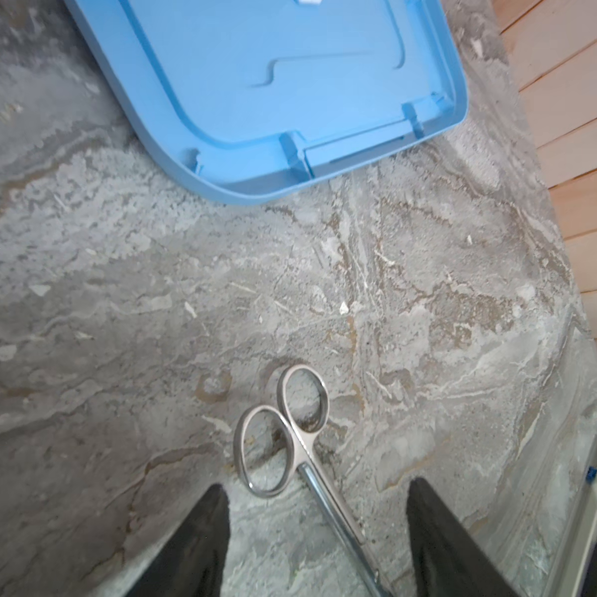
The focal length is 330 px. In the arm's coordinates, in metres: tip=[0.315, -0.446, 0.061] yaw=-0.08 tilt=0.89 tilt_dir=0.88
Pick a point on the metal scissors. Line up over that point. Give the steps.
Metal scissors: at (302, 461)
Spot straight below the gripper: (246, 470)
Error right in the picture ≈ 0.027 m
Error up in the picture ≈ 0.000 m
Picture right, in the arm's axes = (cos(yaw), sin(yaw)) = (cos(-0.08), sin(-0.08)) = (0.997, -0.080)
Picture up, in the arm's axes = (-sin(yaw), cos(yaw)) = (0.080, 0.997)
Move = error right × picture right + error up × picture up = 0.027 × (0.997, -0.080) + 0.000 × (0.080, 0.997) = (0.027, -0.002) m
Goal = tip + move = (0.315, -0.446) + (0.027, -0.002) = (0.342, -0.448) m
Length of the move = √(0.027² + (-0.002)²) = 0.027 m
Lined up before the move (within 0.02 m)? 0.027 ≥ 0.02, so no
